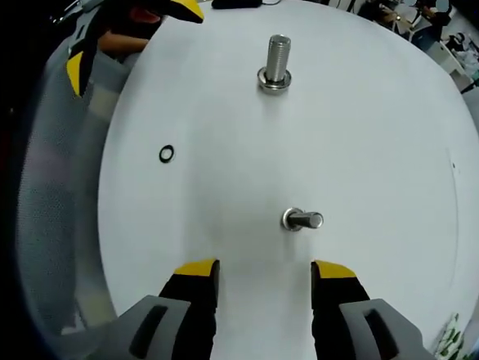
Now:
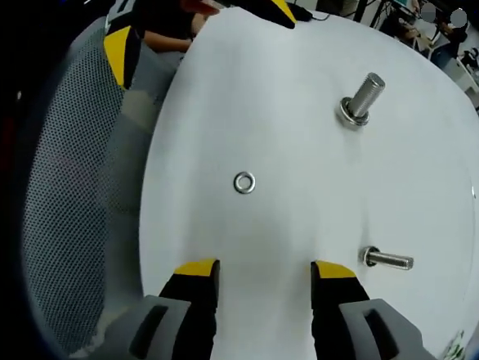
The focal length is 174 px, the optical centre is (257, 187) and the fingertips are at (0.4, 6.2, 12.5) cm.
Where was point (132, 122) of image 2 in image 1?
[96, 117]
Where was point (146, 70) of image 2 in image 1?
[104, 75]
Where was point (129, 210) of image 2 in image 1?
[90, 192]
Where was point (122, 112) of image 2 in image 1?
[89, 109]
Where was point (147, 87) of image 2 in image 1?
[108, 88]
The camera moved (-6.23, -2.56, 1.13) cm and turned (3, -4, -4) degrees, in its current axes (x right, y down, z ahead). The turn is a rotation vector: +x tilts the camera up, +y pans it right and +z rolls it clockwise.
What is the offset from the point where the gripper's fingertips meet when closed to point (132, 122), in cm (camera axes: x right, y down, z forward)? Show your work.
Same point in image 1: (96, 117)
Lens distortion: too large to triangulate
Estimated depth ~ 15.9 cm
Right of the camera ~ -15.0 cm
Down from the camera ~ -7.8 cm
From the fingertips = (right, down, depth) - fingertips = (-15.0, -7.8, 15.9) - (0.4, 6.2, 12.5) = (-15.4, -14.0, 3.4) cm
Between the fingers? no
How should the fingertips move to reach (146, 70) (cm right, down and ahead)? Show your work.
Same point in image 1: (104, 75)
Lens distortion: too large to triangulate
Estimated depth ~ 15.7 cm
Right of the camera ~ -14.8 cm
Down from the camera ~ -15.5 cm
From the fingertips = (right, down, depth) - fingertips = (-14.8, -15.5, 15.7) - (0.4, 6.2, 12.5) = (-15.2, -21.7, 3.2) cm
Between the fingers? no
